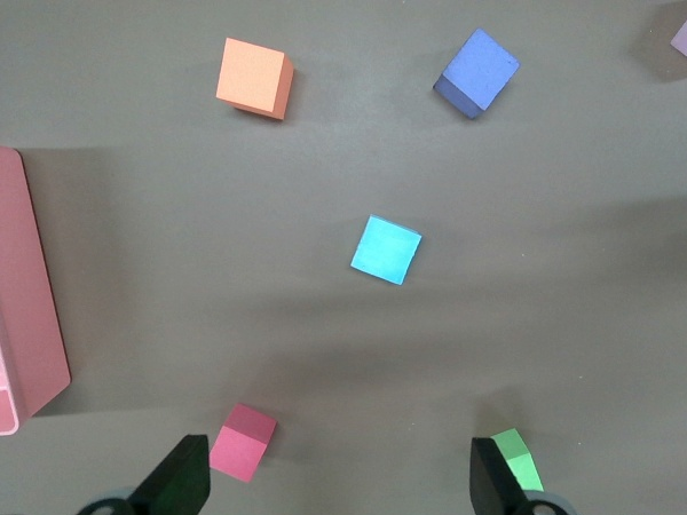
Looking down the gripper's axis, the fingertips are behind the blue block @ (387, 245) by 33.1 centimeters.
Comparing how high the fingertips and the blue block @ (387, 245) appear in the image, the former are lower.
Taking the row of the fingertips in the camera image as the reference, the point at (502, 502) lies below it.
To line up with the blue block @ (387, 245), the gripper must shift right.
